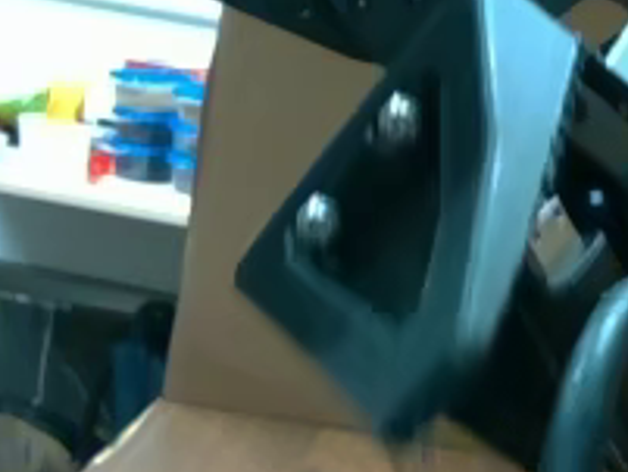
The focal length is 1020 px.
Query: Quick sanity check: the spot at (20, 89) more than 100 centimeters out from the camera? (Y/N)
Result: Y
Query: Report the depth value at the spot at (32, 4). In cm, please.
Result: I'd estimate 247.1 centimeters.
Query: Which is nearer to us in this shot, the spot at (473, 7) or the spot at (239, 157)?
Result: The spot at (473, 7) is the nearer one.
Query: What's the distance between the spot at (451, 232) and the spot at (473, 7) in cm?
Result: Looks like 4.4 centimeters.
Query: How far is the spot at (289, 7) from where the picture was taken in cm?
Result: It's 25.9 centimeters away.
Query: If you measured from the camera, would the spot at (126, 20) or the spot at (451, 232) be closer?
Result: The spot at (451, 232), it seems.
